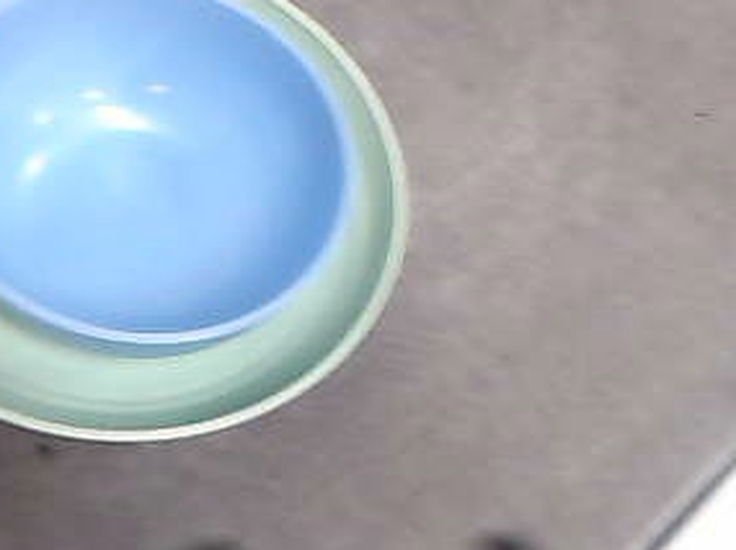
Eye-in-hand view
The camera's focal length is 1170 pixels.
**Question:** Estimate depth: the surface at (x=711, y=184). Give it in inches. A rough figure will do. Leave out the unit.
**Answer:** 20

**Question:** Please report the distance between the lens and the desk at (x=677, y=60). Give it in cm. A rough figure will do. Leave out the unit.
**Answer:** 52

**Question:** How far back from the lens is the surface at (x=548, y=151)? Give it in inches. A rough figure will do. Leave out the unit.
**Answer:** 19

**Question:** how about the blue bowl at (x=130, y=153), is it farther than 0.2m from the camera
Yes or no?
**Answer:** Yes.

